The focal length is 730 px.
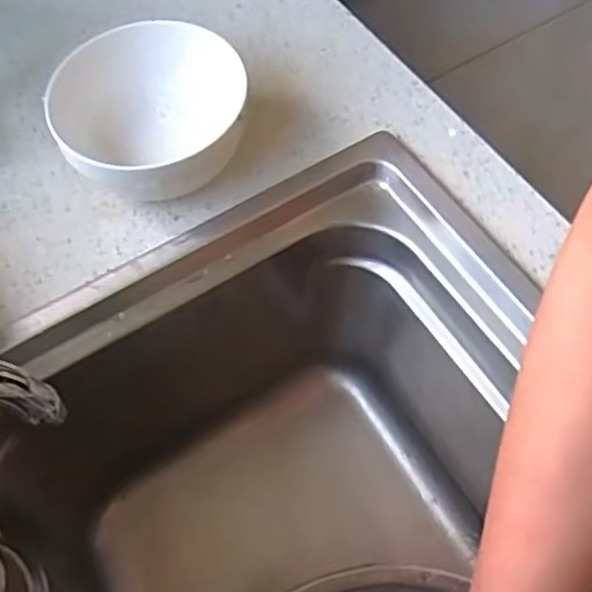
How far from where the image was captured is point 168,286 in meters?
0.451

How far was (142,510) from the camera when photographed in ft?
1.892

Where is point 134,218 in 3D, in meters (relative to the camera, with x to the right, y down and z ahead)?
(-0.107, -0.051, 0.476)

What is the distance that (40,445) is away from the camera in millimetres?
468

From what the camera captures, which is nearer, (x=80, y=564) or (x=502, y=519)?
(x=502, y=519)

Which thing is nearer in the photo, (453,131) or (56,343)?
(56,343)

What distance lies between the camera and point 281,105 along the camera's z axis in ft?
1.664

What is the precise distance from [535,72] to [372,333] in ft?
4.417

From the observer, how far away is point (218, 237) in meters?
0.456

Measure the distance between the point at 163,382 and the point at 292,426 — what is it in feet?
0.465

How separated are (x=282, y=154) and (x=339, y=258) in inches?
3.19

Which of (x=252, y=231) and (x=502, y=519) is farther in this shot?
(x=252, y=231)

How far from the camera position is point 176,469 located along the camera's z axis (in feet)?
1.927

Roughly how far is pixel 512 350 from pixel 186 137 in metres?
0.260

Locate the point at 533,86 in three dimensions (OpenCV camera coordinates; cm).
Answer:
(55.7, -49.4, 171.9)

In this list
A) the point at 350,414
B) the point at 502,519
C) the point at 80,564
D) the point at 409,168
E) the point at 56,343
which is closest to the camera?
the point at 502,519

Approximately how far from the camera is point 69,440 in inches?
19.27

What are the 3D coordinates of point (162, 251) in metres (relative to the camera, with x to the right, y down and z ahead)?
(-0.083, -0.028, 0.452)

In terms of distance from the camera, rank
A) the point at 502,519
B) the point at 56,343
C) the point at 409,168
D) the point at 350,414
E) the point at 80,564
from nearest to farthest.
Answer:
1. the point at 502,519
2. the point at 56,343
3. the point at 409,168
4. the point at 80,564
5. the point at 350,414

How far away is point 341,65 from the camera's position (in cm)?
53.6

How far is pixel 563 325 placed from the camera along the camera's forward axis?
0.317 metres

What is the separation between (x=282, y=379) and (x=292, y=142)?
0.671ft

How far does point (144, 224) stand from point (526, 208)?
24.4 centimetres
